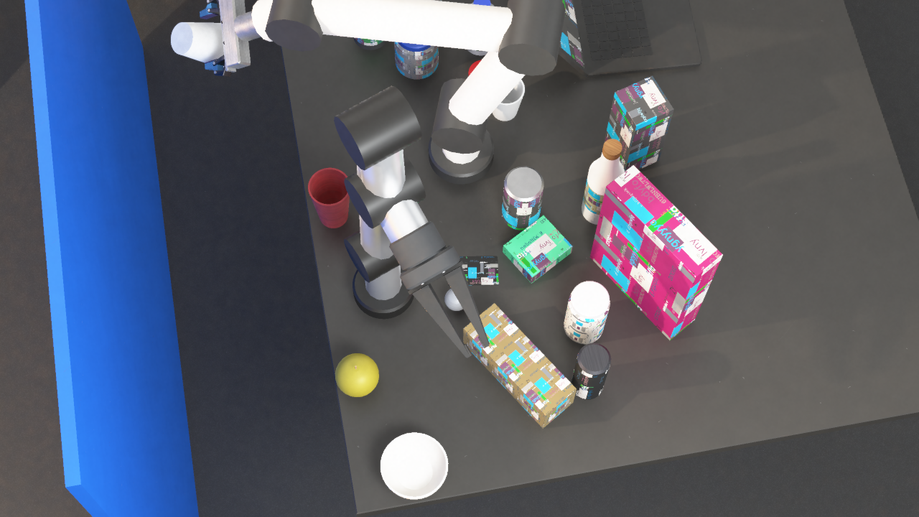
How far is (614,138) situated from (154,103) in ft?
4.476

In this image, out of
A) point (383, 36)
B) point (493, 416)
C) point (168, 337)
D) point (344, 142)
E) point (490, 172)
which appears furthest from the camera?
point (168, 337)

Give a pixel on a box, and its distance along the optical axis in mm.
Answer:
(520, 367), 2370 mm

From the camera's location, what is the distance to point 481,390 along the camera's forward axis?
2.430 metres

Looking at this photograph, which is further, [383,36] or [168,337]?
[168,337]

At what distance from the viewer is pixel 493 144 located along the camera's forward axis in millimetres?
2576

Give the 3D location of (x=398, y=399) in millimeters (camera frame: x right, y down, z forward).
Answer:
(-101, 232, 2422)

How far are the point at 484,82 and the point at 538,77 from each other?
38.3 cm

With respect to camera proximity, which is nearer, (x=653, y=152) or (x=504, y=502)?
(x=653, y=152)

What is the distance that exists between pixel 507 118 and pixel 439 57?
0.585 feet

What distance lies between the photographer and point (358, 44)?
268.5cm

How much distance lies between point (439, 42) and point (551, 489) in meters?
1.234

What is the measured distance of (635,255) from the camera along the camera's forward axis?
2353 mm

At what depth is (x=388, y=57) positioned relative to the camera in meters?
2.681

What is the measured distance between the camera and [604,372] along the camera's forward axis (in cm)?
230.8

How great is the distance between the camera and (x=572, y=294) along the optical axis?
2360 millimetres

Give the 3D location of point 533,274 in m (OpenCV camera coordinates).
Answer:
(0.124, 0.027, 2.481)

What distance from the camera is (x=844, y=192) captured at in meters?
2.582
